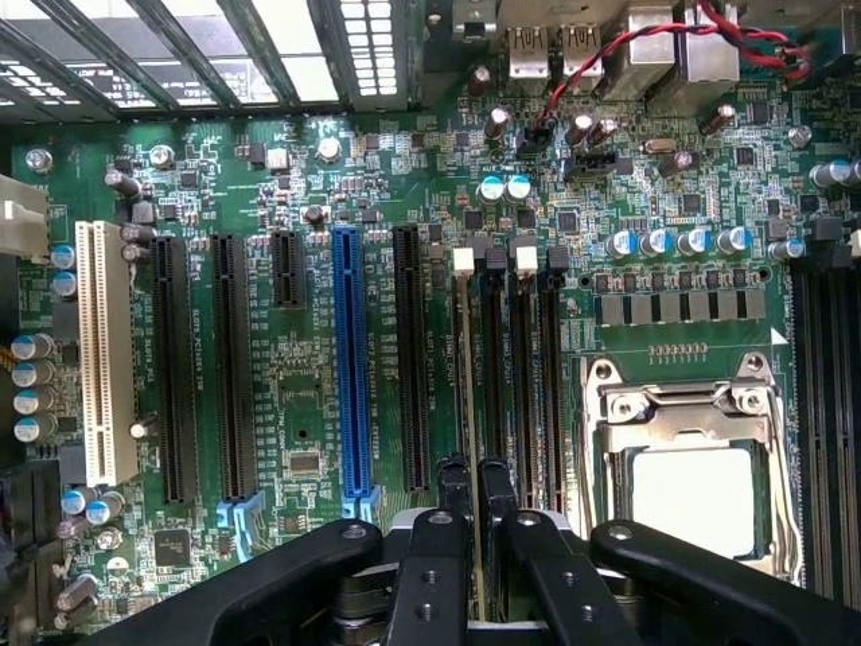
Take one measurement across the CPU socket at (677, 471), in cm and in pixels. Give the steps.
True size ~ 7.5 cm
Edge pixels: (579, 475), (787, 467)
Size in the image = sqrt((787 - 579)**2 + (475 - 467)**2) = 208 px
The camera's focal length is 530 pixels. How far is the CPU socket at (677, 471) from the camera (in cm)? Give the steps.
Distance = focal length * true size / size in the image = 530 * 7.5 / 208 = 19.1 cm
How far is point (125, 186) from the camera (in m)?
0.176
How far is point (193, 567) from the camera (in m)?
0.184
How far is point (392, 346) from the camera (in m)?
0.187
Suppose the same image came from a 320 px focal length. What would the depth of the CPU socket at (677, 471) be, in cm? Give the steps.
Distance = focal length * true size / size in the image = 320 * 7.5 / 208 = 11.5 cm
